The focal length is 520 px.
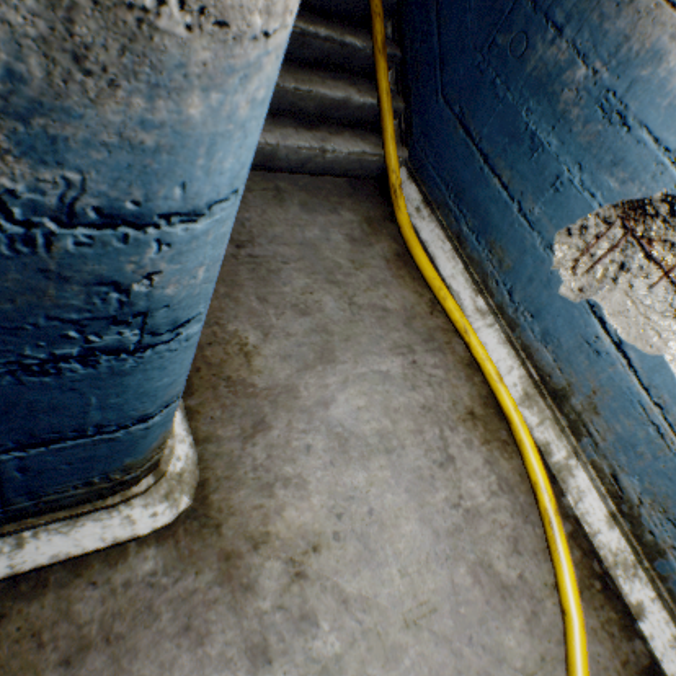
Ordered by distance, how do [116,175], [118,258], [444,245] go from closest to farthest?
[116,175], [118,258], [444,245]

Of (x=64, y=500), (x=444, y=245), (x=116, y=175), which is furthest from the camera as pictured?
(x=444, y=245)

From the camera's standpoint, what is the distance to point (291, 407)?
214 cm

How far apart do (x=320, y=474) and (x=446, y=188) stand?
1787 mm

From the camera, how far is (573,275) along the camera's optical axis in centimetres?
225

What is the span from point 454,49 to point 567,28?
28.9 inches

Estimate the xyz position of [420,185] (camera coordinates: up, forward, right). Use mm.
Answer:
(922, 3097, 510)

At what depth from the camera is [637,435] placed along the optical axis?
2.07m

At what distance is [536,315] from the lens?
2.47 m

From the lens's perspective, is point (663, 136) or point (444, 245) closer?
point (663, 136)

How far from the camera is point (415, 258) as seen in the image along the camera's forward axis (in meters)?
2.89

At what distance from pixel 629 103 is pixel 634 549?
1863 mm

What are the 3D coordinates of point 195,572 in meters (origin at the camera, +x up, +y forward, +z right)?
(-0.72, 1.70, -0.43)

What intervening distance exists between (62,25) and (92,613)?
60.6 inches

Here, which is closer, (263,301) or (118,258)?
(118,258)

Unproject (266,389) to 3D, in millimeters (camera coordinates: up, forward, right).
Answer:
(-204, 2146, -269)

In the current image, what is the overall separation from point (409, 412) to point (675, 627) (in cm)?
140

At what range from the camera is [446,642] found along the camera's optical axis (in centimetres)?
181

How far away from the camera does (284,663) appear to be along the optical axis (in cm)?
163

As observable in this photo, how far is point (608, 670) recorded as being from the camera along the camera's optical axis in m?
1.95

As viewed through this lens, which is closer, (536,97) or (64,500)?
(64,500)

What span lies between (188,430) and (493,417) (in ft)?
4.61

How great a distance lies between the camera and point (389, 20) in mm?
3164
